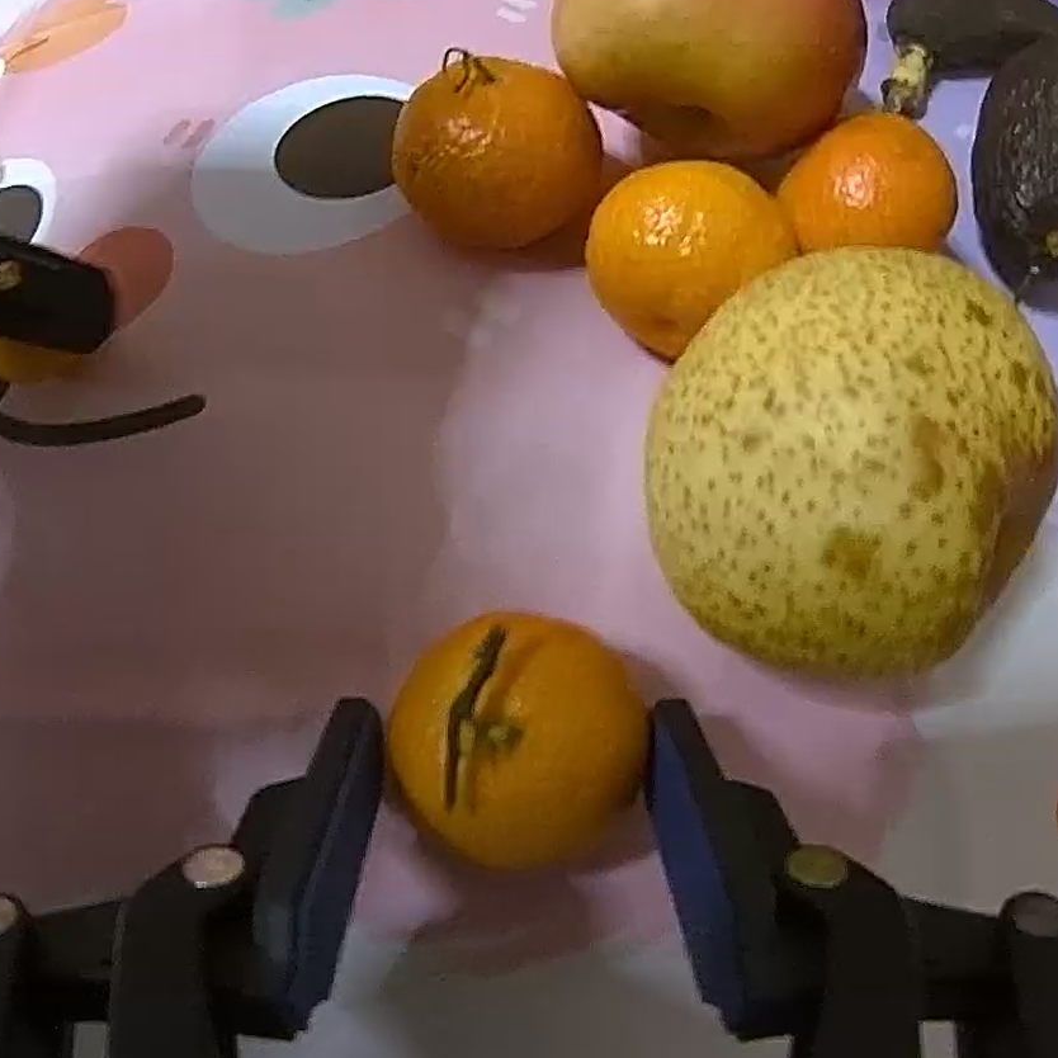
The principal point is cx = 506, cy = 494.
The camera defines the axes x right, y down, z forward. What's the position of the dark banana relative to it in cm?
14.8, -16.1, 18.3
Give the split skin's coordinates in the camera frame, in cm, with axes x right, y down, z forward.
0.1, 3.0, 10.1
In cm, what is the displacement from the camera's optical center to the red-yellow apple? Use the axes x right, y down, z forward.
3.5, -9.2, 11.5
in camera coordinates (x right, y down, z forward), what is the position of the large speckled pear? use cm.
4.0, -0.6, 8.5
